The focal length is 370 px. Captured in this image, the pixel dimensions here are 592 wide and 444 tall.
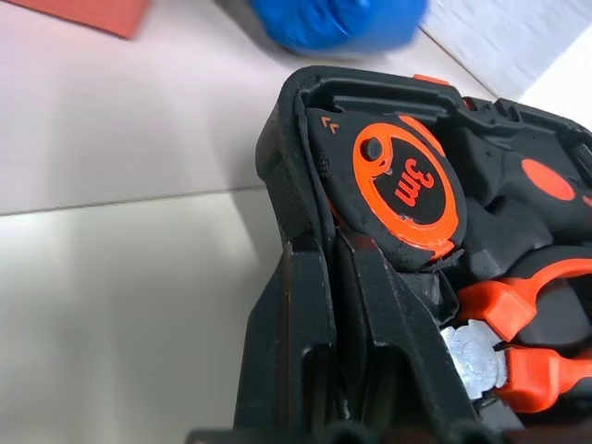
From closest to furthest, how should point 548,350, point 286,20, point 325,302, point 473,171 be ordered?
1. point 325,302
2. point 548,350
3. point 473,171
4. point 286,20

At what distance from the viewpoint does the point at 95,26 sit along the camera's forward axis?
174mm

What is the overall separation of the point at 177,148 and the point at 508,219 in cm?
13.4

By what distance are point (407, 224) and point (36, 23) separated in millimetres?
187

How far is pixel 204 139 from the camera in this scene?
155 mm

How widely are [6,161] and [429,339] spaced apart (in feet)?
0.454

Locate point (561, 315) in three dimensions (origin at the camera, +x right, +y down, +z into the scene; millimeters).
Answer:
(94, 33, 126)

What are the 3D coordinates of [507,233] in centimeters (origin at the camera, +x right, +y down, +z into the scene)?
(8.0, 0.4, 13.5)

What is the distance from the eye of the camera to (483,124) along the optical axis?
0.157 meters

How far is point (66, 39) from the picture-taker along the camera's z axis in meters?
0.166

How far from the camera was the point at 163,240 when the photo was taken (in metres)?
0.121

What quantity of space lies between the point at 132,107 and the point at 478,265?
15.0 cm

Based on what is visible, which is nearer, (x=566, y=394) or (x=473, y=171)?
(x=566, y=394)

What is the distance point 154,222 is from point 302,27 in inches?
6.09

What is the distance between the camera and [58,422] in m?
0.085

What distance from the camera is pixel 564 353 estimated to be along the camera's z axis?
0.118 meters

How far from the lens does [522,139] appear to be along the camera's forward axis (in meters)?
0.172

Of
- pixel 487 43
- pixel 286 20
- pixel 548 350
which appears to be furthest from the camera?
pixel 487 43

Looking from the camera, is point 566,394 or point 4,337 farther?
point 566,394

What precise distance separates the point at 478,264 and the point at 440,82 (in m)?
0.083

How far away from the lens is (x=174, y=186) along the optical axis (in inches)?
5.35

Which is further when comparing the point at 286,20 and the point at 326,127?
the point at 286,20

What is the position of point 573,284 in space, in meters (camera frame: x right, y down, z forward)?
(0.108, 0.024, 0.139)
